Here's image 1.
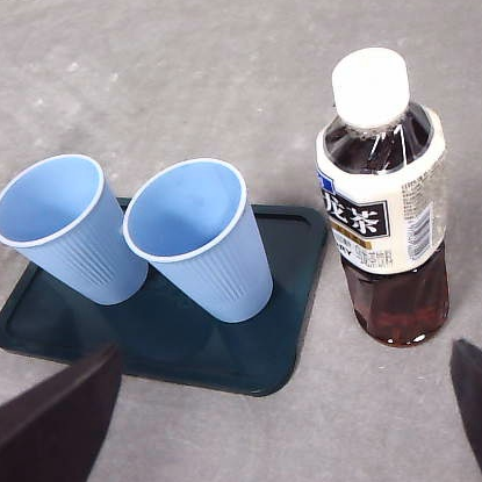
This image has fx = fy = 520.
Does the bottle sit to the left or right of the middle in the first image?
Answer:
right
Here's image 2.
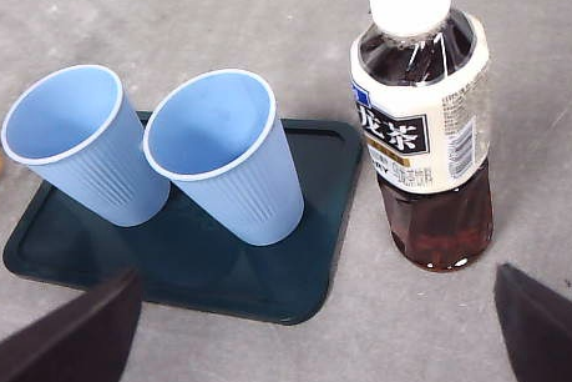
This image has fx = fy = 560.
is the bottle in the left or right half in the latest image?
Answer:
right
